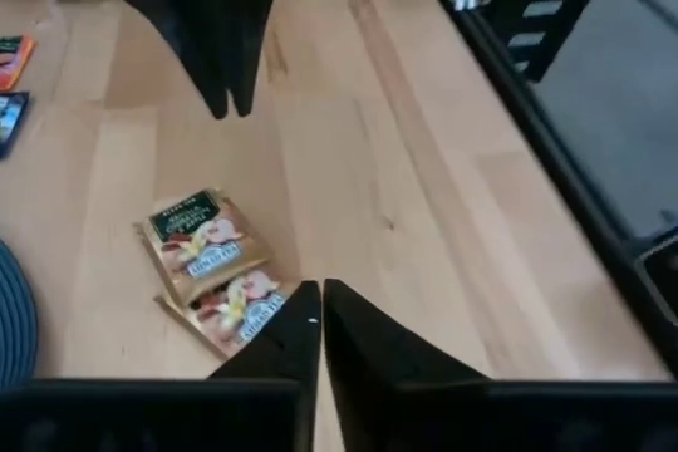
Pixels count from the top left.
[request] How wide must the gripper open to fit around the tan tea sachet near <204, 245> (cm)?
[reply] 6.3 centimeters
